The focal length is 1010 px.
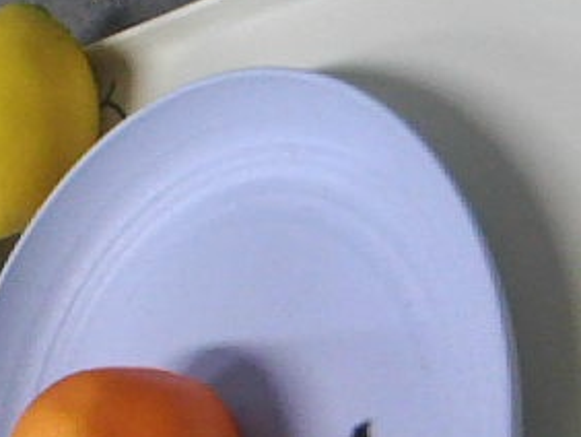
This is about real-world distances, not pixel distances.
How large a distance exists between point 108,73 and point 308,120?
11.6 centimetres

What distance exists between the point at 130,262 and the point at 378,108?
0.398 ft

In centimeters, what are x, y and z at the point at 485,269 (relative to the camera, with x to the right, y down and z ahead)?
(4.5, 1.2, 23.6)

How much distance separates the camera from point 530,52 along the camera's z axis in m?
0.26

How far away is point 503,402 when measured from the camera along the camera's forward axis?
0.734 ft

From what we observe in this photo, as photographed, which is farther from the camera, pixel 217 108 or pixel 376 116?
pixel 217 108

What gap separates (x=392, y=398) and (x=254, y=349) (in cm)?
5.4

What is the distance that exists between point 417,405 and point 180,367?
0.09 meters

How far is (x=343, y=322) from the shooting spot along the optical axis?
10.99 inches

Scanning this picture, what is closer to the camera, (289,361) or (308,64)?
(289,361)

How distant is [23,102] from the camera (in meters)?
0.35

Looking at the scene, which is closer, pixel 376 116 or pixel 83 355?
pixel 376 116

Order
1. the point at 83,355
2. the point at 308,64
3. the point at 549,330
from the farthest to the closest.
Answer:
the point at 83,355, the point at 308,64, the point at 549,330

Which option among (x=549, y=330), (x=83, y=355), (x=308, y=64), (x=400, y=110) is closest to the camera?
(x=549, y=330)

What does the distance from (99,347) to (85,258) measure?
34 mm

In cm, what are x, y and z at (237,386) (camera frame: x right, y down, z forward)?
(-1.6, 5.0, 29.8)

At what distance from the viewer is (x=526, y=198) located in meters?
0.25

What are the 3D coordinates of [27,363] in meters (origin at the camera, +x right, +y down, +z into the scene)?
(-0.095, 0.053, 0.362)

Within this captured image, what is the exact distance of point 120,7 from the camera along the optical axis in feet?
1.32

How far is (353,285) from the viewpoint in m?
0.28

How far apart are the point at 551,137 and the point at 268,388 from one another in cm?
10.4

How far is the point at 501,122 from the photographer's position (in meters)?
0.26

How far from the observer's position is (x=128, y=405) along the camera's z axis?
252mm
